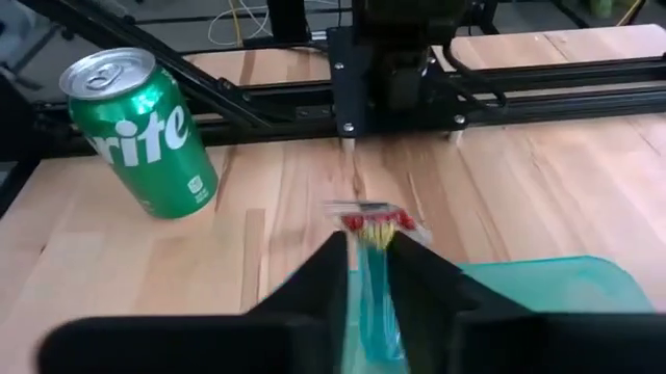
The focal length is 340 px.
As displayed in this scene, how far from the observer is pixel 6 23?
188.4 centimetres

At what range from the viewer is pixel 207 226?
0.912ft

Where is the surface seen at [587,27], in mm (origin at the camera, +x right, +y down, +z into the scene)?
(1640, -1059, 2203)

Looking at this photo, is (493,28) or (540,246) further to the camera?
(493,28)

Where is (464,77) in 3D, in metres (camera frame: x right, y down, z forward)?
(0.140, -0.123, 0.376)

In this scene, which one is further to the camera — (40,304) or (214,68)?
(214,68)

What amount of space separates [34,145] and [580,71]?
0.582 meters

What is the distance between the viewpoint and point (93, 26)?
0.247m

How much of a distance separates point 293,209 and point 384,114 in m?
0.125

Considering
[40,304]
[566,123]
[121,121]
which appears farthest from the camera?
[566,123]

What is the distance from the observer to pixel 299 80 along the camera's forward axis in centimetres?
41.1

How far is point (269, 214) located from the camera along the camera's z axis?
28.5cm

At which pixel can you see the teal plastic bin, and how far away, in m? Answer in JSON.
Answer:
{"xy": [541, 296], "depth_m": 0.187}

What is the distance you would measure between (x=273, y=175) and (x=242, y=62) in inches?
8.24

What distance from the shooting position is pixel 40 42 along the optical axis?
81.65 inches

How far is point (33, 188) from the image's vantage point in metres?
0.309

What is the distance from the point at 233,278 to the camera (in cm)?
24.9

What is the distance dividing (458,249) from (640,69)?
1.101ft
